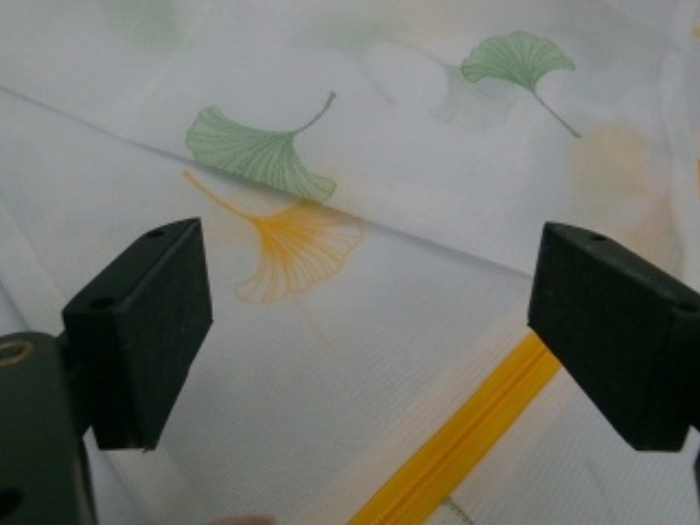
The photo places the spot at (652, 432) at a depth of 7.2cm.
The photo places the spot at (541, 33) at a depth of 22.2cm.
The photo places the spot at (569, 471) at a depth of 12.6cm.
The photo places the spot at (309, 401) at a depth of 12.4cm.
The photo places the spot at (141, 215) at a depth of 14.4cm.
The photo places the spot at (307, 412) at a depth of 12.3cm.
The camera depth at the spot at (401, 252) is 15.2cm.
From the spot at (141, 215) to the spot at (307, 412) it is 7.8cm.
